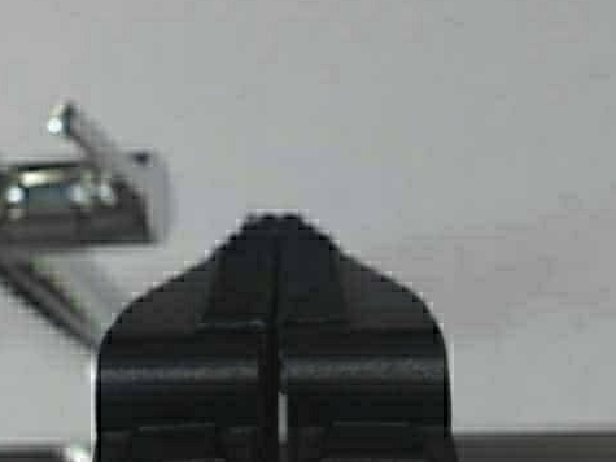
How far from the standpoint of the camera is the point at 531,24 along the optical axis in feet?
1.805

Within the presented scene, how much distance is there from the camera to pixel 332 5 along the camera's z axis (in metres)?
0.586

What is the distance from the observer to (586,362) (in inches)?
17.49

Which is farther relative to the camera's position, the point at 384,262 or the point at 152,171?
the point at 384,262

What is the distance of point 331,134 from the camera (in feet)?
1.756

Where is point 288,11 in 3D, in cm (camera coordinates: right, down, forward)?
(-1.4, -15.8, 59.0)

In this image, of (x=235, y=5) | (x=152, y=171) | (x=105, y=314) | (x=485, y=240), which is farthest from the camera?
(x=235, y=5)

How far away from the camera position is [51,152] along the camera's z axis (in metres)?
0.560

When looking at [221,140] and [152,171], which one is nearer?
[152,171]

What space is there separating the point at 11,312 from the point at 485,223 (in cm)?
29.3

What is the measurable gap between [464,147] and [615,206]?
0.096 m

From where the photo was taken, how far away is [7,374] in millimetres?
497

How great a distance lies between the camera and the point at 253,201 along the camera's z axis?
52.2 centimetres

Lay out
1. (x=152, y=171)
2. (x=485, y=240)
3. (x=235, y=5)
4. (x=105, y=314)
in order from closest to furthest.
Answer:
(x=152, y=171)
(x=105, y=314)
(x=485, y=240)
(x=235, y=5)

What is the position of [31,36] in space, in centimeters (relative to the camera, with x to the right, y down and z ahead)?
(-20.7, -14.6, 61.9)

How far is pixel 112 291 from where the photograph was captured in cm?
40.7

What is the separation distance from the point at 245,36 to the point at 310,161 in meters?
0.119

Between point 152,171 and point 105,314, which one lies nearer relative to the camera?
point 152,171

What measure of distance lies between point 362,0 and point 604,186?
8.49 inches

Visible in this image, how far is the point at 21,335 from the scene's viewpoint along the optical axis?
507 mm

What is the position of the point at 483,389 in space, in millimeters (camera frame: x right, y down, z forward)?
(93, 85, 447)

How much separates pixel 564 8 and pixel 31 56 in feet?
1.248

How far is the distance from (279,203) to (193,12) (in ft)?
0.593
